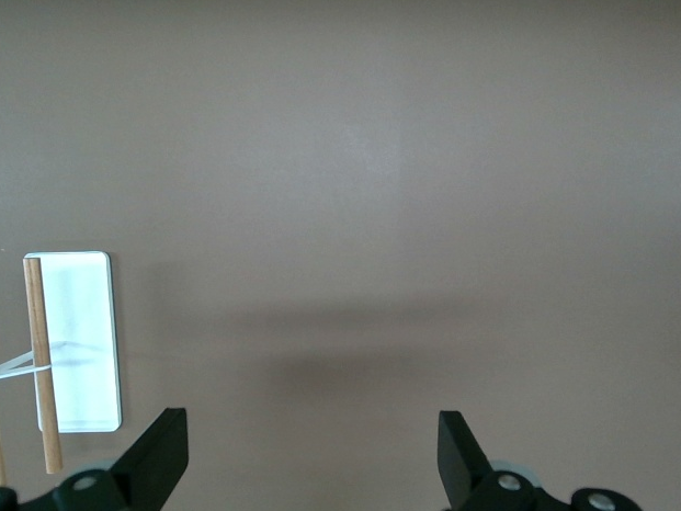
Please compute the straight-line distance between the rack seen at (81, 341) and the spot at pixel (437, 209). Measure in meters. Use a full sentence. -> The segment joining the rack seen at (81, 341) and the spot at pixel (437, 209) has a length of 0.497 m.
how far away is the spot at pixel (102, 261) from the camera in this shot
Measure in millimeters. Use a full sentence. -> The spot at pixel (102, 261) lies at roughly 548 mm from the camera.
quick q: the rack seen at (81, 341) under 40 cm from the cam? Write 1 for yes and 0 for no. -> 0
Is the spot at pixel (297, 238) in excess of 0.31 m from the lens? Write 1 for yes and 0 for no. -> 1
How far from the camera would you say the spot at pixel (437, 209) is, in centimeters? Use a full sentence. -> The spot at pixel (437, 209) has a depth from the camera of 54.3 cm.
